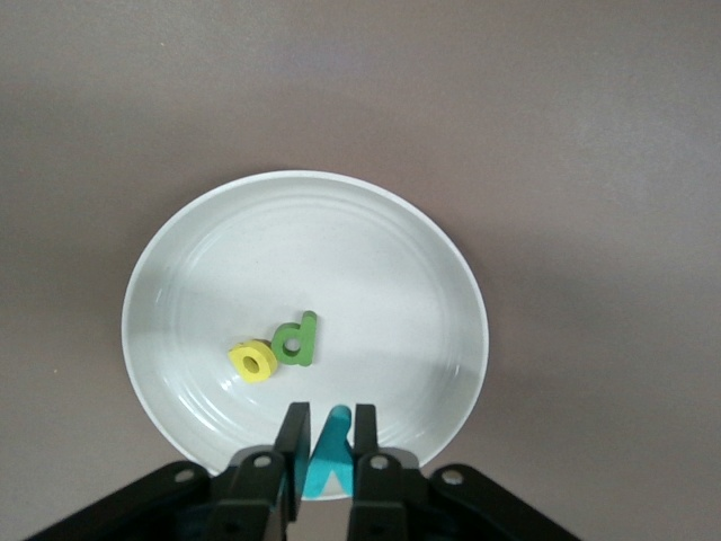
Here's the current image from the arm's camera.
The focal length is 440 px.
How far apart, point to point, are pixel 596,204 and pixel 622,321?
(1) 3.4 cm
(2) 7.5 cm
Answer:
(2)
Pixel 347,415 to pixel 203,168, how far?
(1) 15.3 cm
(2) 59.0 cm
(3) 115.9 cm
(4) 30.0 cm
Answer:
(1)
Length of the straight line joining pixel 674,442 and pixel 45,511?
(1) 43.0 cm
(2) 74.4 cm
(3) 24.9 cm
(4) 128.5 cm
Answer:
(1)
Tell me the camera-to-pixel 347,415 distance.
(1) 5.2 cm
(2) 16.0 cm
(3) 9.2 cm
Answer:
(2)
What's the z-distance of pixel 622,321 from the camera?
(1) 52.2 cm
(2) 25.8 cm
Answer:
(2)
